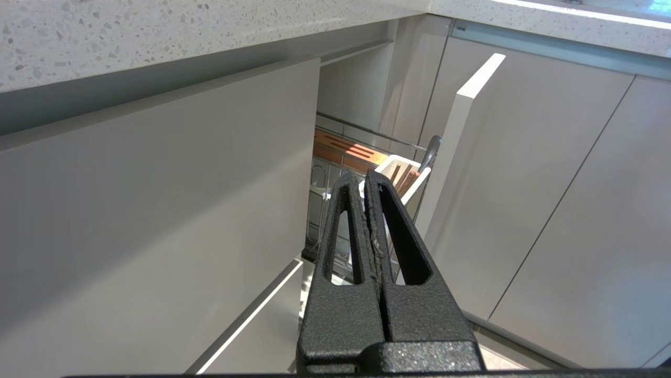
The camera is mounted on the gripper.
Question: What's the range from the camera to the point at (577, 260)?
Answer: Approximately 29.1 in.

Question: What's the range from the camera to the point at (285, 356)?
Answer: Approximately 29.3 in.

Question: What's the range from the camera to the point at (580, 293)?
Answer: Approximately 30.4 in.

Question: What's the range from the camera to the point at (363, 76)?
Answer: Approximately 28.3 in.

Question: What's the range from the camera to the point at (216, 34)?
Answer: Approximately 9.6 in.

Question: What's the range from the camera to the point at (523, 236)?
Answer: Approximately 30.4 in.

